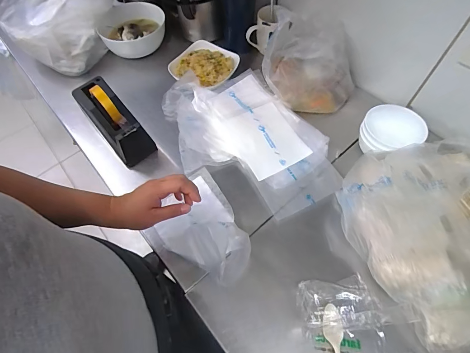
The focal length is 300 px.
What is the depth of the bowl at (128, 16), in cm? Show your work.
Endpoints: (97, 30), (165, 30)
Physical span ≈ 19.4 cm
Span in the image = 165 - 97 = 68 px
Distance from the camera = focal length × physical span / span in the image = 300 × 19.4 / 68 = 85.6 cm
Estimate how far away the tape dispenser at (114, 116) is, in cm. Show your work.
Endpoints: (85, 83), (144, 159)
Physical span ≈ 20.9 cm
Span in the image = √((144 - 85)² + (159 - 83)²) = 96 px
Distance from the camera = focal length × physical span / span in the image = 300 × 20.9 / 96 = 65.3 cm
